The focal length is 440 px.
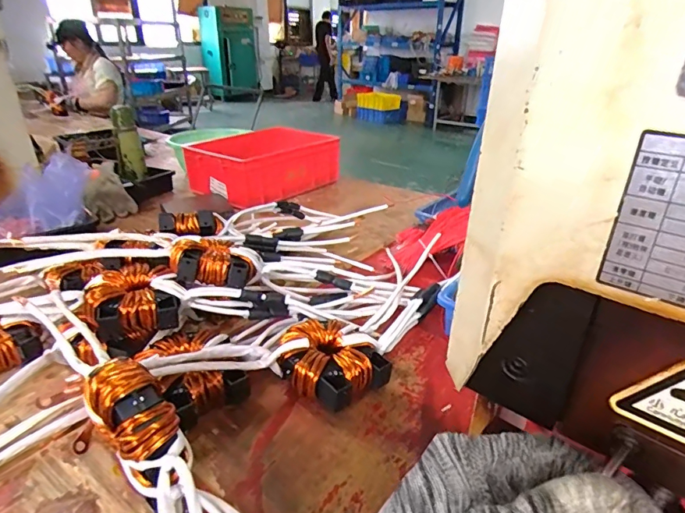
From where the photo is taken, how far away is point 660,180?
13.4cm

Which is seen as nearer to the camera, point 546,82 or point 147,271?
point 546,82

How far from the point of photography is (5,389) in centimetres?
53.6

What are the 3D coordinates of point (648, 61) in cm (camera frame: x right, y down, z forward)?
(8.8, -5.6, 12.5)

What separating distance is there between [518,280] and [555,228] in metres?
0.026

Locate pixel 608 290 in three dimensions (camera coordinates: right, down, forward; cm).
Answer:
(9.4, 1.2, 15.4)

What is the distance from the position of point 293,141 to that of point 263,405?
1.065m

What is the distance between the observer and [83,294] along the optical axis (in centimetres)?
63.4

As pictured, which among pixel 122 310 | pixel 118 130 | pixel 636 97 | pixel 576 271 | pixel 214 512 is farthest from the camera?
pixel 118 130

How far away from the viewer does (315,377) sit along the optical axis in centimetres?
54.4

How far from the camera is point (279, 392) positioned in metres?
0.584

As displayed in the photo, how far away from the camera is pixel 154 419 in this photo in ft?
1.274

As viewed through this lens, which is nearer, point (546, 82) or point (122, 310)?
point (546, 82)

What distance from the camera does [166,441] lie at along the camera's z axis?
0.392 metres

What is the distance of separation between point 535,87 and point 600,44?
0.021 meters

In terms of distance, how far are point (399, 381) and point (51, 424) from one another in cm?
43.0

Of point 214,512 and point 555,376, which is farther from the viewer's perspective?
point 214,512

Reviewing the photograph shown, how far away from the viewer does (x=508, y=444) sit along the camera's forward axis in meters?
0.185

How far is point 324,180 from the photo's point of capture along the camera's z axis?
1.326 meters

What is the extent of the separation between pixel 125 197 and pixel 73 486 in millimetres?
913

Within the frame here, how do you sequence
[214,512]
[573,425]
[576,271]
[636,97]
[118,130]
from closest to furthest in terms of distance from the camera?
[636,97] → [576,271] → [573,425] → [214,512] → [118,130]

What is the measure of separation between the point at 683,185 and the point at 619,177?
0.66 inches

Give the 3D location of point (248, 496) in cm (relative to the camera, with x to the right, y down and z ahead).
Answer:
(-9.8, 25.1, 45.5)
